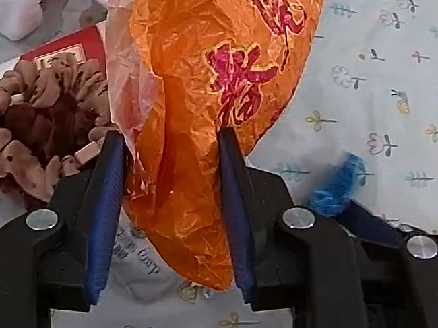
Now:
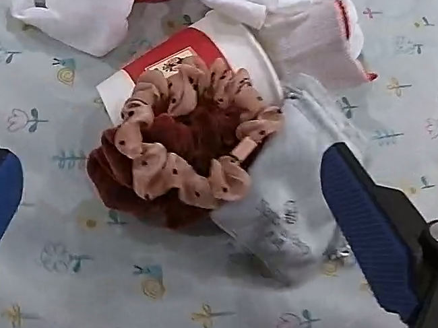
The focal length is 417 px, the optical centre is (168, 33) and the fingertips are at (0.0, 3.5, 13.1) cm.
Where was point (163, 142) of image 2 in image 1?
[12, 129]
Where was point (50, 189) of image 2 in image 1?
out of view
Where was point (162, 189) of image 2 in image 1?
out of view
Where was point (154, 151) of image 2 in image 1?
out of view
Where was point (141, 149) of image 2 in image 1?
out of view
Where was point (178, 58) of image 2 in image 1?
[65, 53]
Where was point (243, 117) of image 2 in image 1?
[97, 121]
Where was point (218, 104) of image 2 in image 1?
[78, 104]
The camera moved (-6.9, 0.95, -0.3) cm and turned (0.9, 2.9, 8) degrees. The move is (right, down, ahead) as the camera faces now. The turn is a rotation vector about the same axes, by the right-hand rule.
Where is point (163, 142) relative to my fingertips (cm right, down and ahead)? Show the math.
Same point in image 1: (12, 129)
Lens distortion: large, but it has little effect on this depth
Corrected for the turn = (12, 129) rotated by (-0.9, -2.9, -8) degrees = (3, 161)
Shift in x = 3 − 163 = -160 px
Pixels from centre = 3 − 168 = -165 px
Depth = (focal length × move right − pixels from centre × move ahead) ÷ shift = (417 × (-6.9) − (-165) × (-0.3)) ÷ (-160) = (-2877.3 − 49.5) ÷ (-160) = -2926.8 ÷ (-160) = 18.3 cm
Right of the camera = (x − centre x) × depth ÷ focal length = (163 − 168) × 18.3 ÷ 417 = -0.2 cm
Down from the camera = (y − centre y) × depth ÷ focal length = (142 − 33) × 18.3 ÷ 417 = 4.8 cm
Offset = (right, down, depth) − fingertips = (-0.2, 4.8, 18.3) − (0.0, 3.5, 13.1) = (-0.2, 1.3, 5.2) cm
Between the fingers? no
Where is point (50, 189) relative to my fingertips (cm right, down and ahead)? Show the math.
Same point in image 1: out of view, so can't triangulate
Depth by eye ≈ 20.9 cm
Right of the camera ≈ -6.5 cm
Down from the camera ≈ 8.5 cm
Offset = (right, down, depth) − fingertips = (-6.5, 8.5, 20.9) − (0.0, 3.5, 13.1) = (-6.5, 5.0, 7.8) cm
Between the fingers? no
